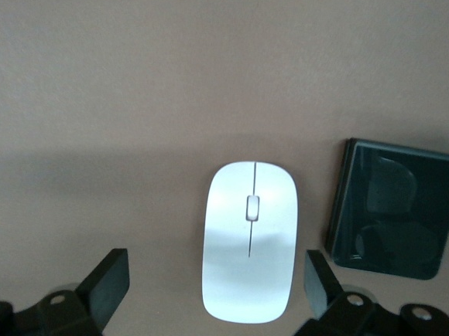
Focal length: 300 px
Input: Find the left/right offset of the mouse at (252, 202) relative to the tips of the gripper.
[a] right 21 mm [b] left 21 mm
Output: a
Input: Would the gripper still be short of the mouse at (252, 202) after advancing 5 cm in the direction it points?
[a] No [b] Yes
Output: a
